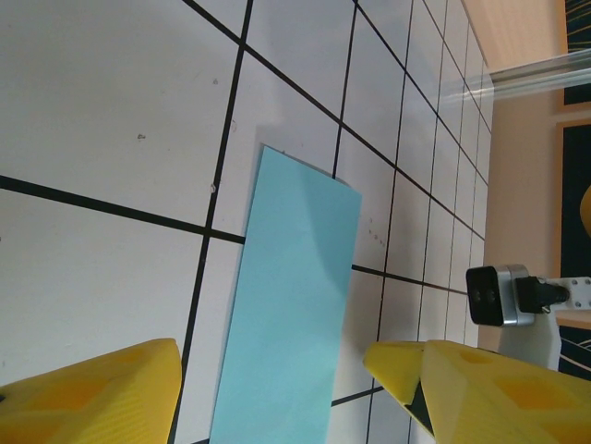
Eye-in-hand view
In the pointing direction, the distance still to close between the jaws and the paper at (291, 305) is 110 millimetres.
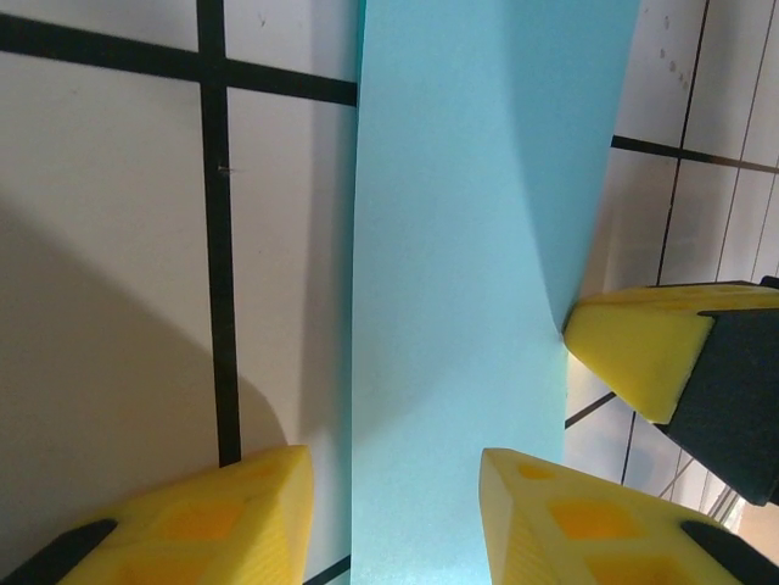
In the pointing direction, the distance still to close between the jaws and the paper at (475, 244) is 42 millimetres.
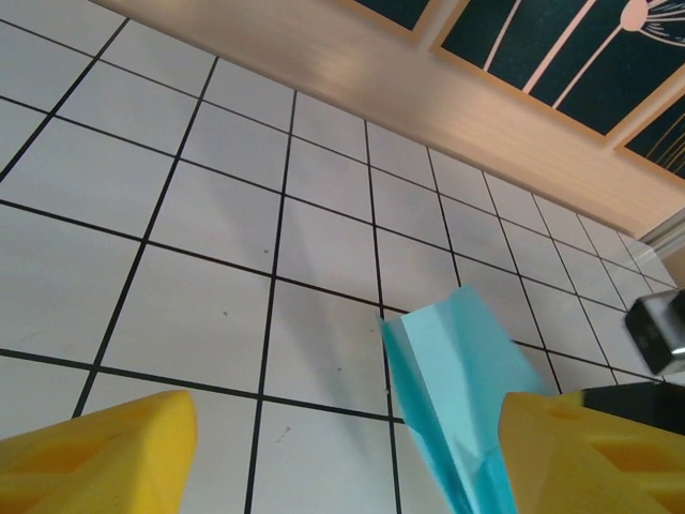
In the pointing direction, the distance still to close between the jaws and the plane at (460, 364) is 139 millimetres.
